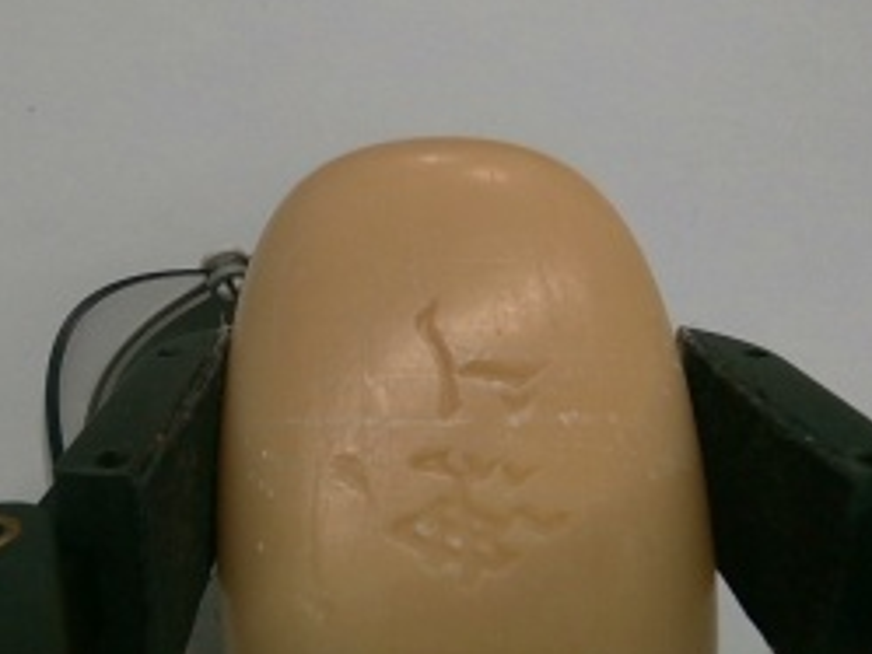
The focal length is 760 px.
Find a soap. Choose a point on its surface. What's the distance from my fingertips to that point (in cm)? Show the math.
Where the fingertips would meet: at (436, 390), depth ≈ 11.4 cm
Soap: at (467, 536), depth ≈ 7.3 cm
Ahead = object depth − fingertip depth = 7.3 − 11.4 = -4.1 cm
Right of the fingertips ≈ 0.0 cm
Down from the fingertips ≈ 1.2 cm
Distance = √(ahead² + right² + down²) = √((-4.1)² + 0.0² + 1.2²) = 4.3 cm
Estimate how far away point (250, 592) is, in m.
0.08
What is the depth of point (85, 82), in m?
0.26
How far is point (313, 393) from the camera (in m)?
0.08
